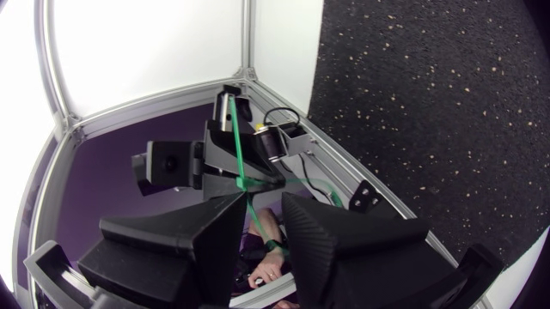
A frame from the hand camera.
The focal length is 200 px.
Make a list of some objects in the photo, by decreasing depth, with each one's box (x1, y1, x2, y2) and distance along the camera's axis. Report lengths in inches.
1. black cylindrical motor: [255, 125, 287, 162], 16.9 in
2. black plastic bracket: [349, 180, 386, 214], 13.5 in
3. black plastic bracket: [213, 85, 241, 129], 7.5 in
4. black plastic bracket: [146, 142, 204, 190], 6.9 in
5. black plastic bracket: [204, 120, 284, 184], 6.0 in

